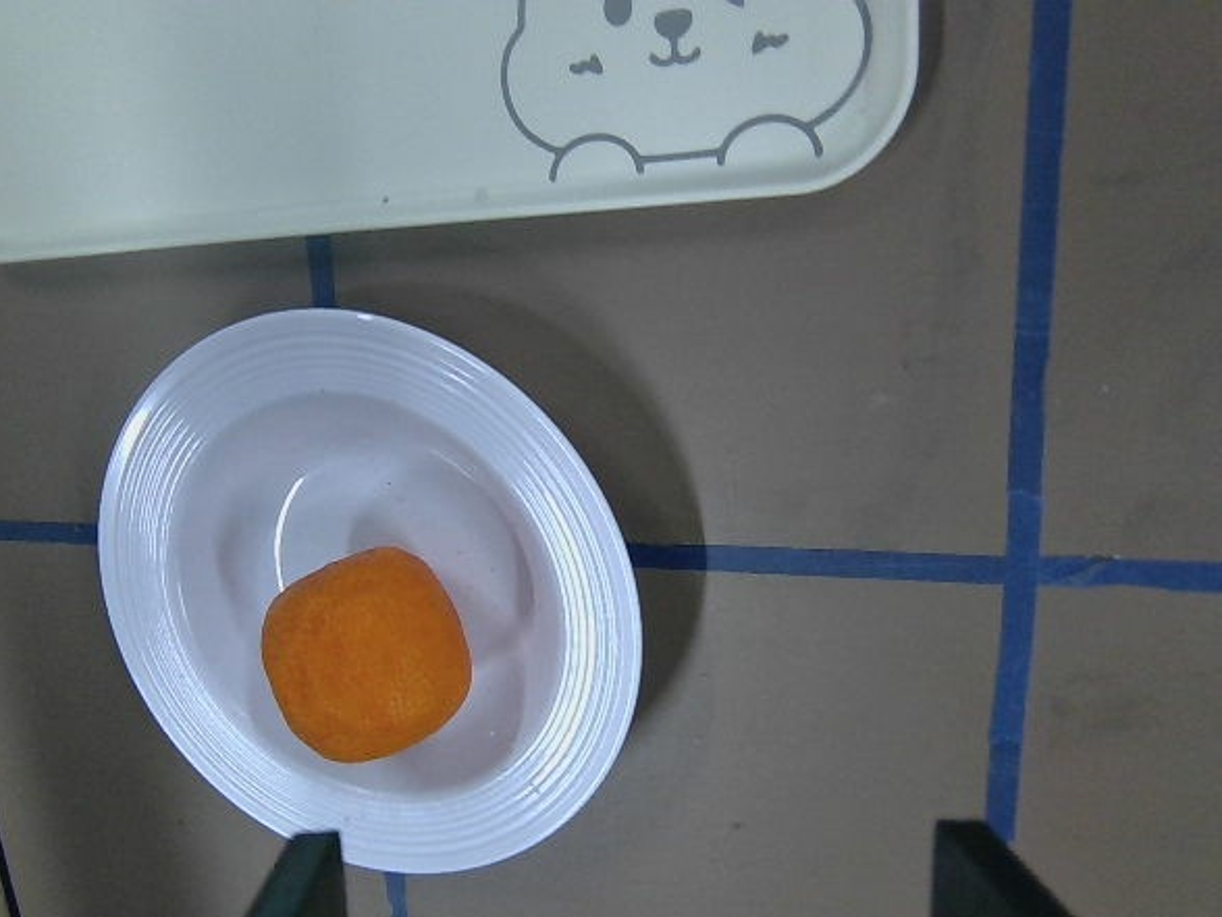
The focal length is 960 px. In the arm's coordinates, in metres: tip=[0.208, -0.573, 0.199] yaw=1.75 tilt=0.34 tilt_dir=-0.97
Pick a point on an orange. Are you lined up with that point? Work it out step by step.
Orange: at (364, 653)
Spot straight below the gripper: (764, 549)
Gap right in the picture ≈ -0.121 m
Gap up in the picture ≈ -0.027 m
Picture right, in the arm's axes = (cos(yaw), sin(yaw)) = (cos(1.75), sin(1.75)) = (-0.178, 0.984)
Picture up, in the arm's axes = (-sin(yaw), cos(yaw)) = (-0.984, -0.178)
Move = gap right * picture right + gap up * picture up = -0.121 * (-0.178, 0.984) + (-0.027) * (-0.984, -0.178) = (0.048, -0.114) m
Target = tip + move = (0.208, -0.573) + (0.048, -0.114) = (0.256, -0.687) m
Distance to move = sqrt(0.048^2 + (-0.114)^2) = 0.124 m
Lined up (within 0.02 m)? 0.124 >= 0.02, so no
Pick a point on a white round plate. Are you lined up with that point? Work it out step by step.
White round plate: at (310, 437)
Spot straight below the gripper: (764, 549)
Gap right in the picture ≈ -0.164 m
Gap up in the picture ≈ 0.036 m
Picture right, in the arm's axes = (cos(yaw), sin(yaw)) = (cos(1.75), sin(1.75)) = (-0.178, 0.984)
Picture up, in the arm's axes = (-sin(yaw), cos(yaw)) = (-0.984, -0.178)
Move = gap right * picture right + gap up * picture up = -0.164 * (-0.178, 0.984) + 0.036 * (-0.984, -0.178) = (-0.006, -0.168) m
Target = tip + move = (0.208, -0.573) + (-0.006, -0.168) = (0.202, -0.741) m
Distance to move = sqrt((-0.006)^2 + (-0.168)^2) = 0.168 m
Lined up (within 0.02 m)? 0.168 >= 0.02, so no
